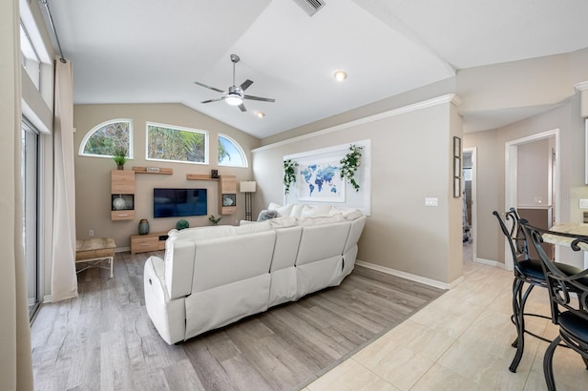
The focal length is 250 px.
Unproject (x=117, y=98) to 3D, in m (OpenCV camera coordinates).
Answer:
(-3.62, -1.99, 5.05)

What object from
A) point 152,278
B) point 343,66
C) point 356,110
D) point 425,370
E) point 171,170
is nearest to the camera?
point 425,370

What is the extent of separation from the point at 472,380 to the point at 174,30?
4412 mm

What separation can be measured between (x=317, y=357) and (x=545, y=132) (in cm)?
422

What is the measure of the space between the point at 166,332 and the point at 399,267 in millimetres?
3307

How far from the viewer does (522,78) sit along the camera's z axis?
3230mm

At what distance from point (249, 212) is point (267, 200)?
0.87 metres

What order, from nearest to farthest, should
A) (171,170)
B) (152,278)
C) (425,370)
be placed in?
(425,370) < (152,278) < (171,170)

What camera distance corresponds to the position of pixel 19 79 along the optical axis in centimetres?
98

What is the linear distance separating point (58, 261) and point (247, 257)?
2446 mm

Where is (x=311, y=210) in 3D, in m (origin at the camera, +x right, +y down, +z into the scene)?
(0.34, 0.29, 4.93)

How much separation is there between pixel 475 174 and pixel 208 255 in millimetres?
4854

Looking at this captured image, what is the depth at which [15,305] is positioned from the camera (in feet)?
2.98

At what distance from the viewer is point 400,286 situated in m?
3.48

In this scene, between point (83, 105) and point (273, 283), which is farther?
point (83, 105)

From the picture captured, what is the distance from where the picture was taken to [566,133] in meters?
3.20

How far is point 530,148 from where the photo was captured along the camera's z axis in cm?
457

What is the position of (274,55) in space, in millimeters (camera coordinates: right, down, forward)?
(-298, -2091, 3717)

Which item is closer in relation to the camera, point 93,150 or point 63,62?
point 63,62

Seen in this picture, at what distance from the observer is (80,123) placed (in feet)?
16.6

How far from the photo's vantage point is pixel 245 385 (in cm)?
169

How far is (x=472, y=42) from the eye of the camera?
2975 millimetres

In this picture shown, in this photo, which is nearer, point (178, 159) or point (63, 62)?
point (63, 62)
